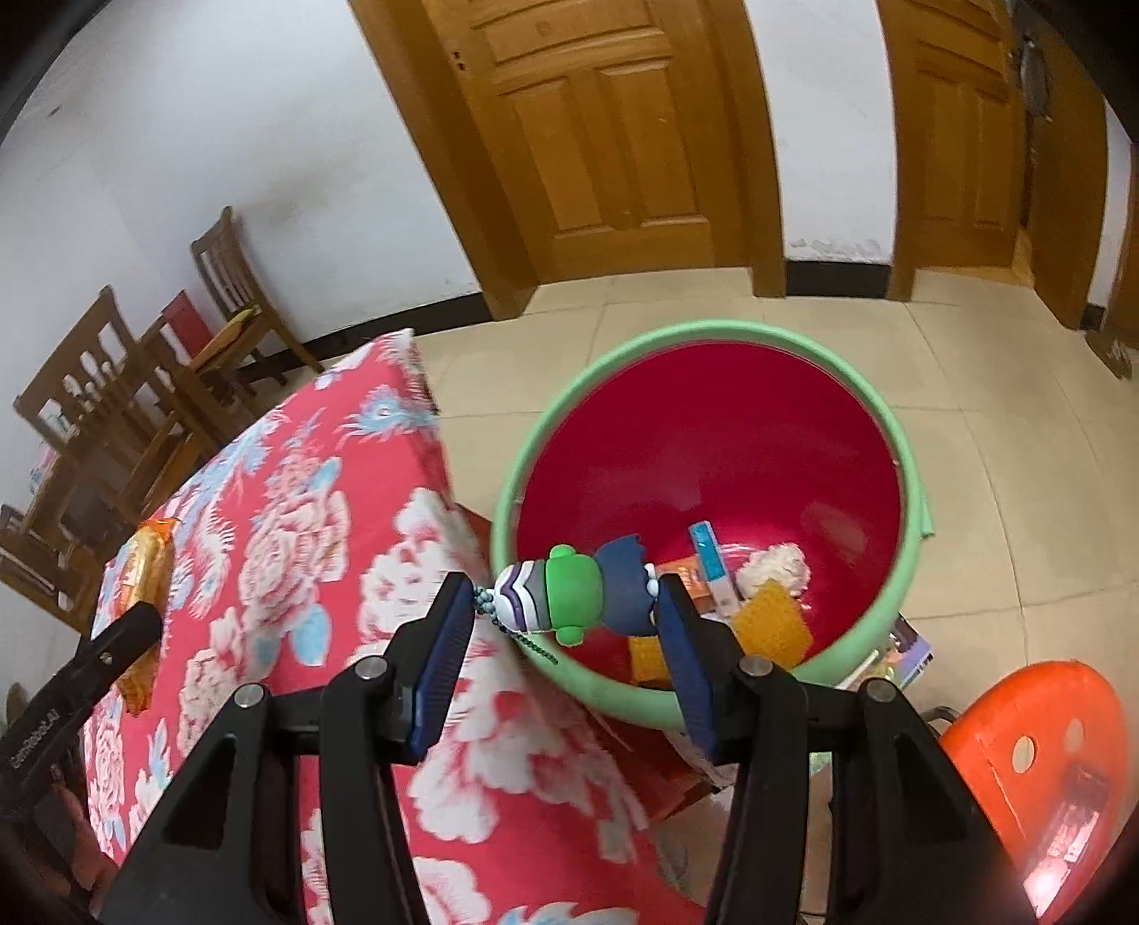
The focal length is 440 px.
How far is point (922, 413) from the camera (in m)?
0.76
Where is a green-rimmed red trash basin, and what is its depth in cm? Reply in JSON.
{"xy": [737, 425], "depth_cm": 32.2}
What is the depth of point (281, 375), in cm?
186.2
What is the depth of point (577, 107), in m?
0.98
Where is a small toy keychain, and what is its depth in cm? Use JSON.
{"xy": [571, 592], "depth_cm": 11.0}
